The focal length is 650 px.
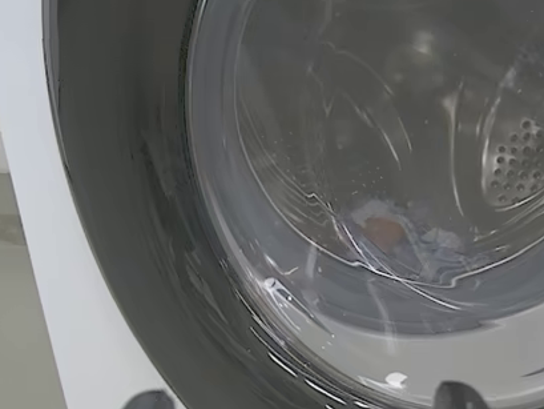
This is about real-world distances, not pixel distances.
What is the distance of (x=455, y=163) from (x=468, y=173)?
12 mm

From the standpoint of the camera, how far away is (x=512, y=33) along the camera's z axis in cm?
38.6

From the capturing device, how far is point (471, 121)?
41.6cm

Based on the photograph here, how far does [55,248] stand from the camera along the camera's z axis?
479 millimetres

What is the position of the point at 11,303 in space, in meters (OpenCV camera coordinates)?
(-0.433, 0.166, 1.100)

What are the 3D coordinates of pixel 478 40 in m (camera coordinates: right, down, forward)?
(0.123, -0.097, 0.394)

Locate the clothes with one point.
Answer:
(394, 224)

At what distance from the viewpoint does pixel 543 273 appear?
0.421 metres

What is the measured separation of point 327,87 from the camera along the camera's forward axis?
424mm

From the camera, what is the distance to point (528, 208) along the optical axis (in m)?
0.421

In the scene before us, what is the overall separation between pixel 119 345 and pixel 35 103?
18.9 centimetres

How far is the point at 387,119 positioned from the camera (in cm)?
42.8

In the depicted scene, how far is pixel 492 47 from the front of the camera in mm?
393
